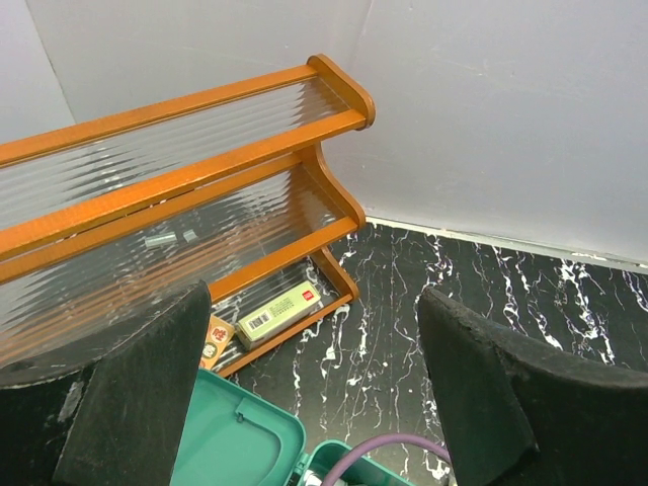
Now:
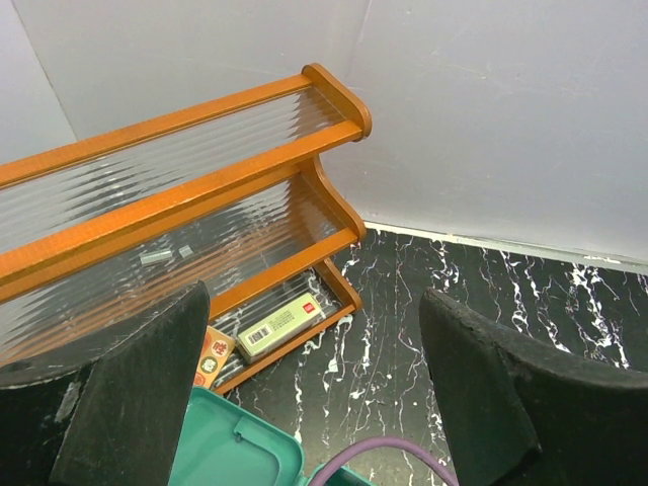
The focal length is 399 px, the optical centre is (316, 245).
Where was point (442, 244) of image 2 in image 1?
[437, 238]
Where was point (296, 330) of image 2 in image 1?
[295, 317]
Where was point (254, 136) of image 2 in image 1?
[261, 121]
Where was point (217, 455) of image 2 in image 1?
[218, 435]
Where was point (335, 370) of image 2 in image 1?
[333, 357]
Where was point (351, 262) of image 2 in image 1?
[348, 254]
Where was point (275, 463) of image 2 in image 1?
[277, 443]
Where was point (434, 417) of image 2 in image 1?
[429, 404]
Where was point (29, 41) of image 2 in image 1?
[34, 26]
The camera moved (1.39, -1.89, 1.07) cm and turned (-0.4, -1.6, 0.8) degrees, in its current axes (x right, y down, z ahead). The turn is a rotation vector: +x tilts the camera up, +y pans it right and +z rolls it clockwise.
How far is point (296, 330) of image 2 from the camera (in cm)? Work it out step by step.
In image 1: (295, 317)
Lens distortion: small
Without the rotation = (295, 317) rotated by (0.4, 1.6, -0.8) degrees = (307, 314)
Disparity in y = 314 - 330 = -16 px
Pixels from centre = 314 - 245 = 69 px
Depth = (focal length * move down - pixels from centre * move ahead) / disparity = (399 * (-1.89) - 69 * 1.07) / (-16) = (-754.11 - 73.83) / (-16) = -827.94 / (-16) = 51.7 cm
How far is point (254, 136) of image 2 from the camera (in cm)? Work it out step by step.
In image 1: (261, 121)
Lens distortion: small
Without the rotation = (261, 121) rotated by (0.4, 1.6, -0.8) degrees = (270, 119)
Disparity in y = 119 - 136 = -17 px
Pixels from centre = 119 - 245 = -126 px
Depth = (focal length * move down - pixels from centre * move ahead) / disparity = (399 * (-1.89) - (-126) * 1.07) / (-17) = (-754.11 - (-134.82)) / (-17) = -619.29 / (-17) = 36.4 cm
